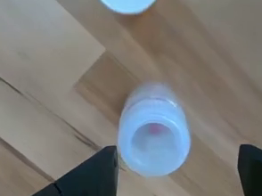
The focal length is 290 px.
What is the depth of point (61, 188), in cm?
7.1
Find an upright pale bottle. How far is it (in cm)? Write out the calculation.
Pixel: (151, 137)
Edge pixels: (119, 130), (189, 130)
Span in the image = 189 - 119 = 70 px
Actual span ≈ 3.0 cm
Depth = focal length * actual span / span in the image = 290 * 3.0 / 70 = 12.4 cm
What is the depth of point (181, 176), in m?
0.197
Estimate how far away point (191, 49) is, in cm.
17.4
